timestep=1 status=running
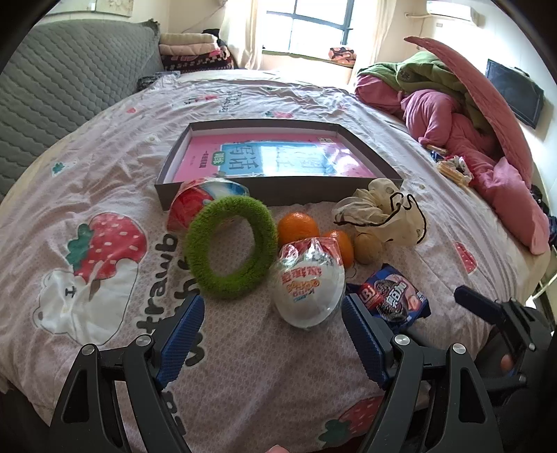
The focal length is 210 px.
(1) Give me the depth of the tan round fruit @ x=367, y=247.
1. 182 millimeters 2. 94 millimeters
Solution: 1
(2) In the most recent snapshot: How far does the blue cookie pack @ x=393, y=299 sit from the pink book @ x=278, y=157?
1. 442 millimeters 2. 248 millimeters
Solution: 2
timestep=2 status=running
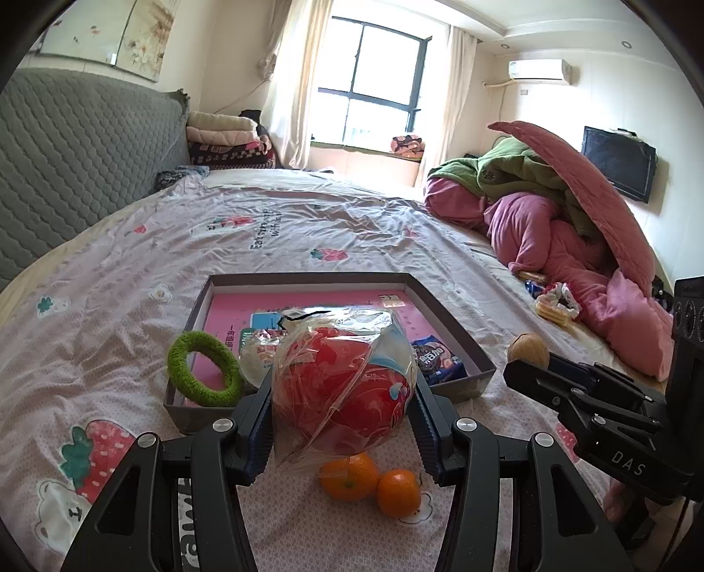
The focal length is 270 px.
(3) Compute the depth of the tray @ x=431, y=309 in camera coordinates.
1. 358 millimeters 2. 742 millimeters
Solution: 1
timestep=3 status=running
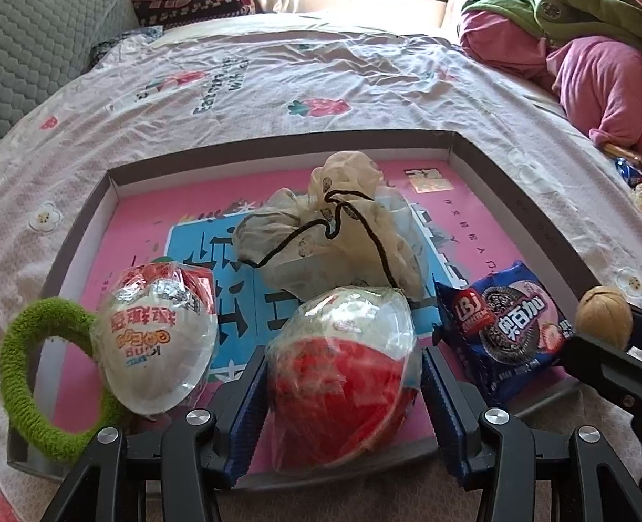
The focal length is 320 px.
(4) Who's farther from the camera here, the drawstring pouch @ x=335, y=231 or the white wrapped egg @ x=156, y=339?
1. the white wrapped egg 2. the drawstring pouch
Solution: 2
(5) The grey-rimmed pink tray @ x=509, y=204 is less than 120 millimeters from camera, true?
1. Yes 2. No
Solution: 2
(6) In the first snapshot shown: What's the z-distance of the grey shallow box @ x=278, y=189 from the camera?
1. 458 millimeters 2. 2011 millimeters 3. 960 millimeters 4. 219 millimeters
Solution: 4
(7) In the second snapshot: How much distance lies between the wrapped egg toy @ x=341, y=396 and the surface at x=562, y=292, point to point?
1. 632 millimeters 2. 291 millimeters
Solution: 1
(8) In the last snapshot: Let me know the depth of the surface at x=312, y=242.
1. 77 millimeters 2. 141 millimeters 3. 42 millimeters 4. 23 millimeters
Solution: 2
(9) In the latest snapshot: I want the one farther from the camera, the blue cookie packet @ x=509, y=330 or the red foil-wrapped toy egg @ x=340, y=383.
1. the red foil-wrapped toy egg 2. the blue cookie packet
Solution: 2
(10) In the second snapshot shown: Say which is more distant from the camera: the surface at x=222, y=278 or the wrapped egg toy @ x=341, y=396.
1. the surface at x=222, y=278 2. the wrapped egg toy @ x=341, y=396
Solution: 1
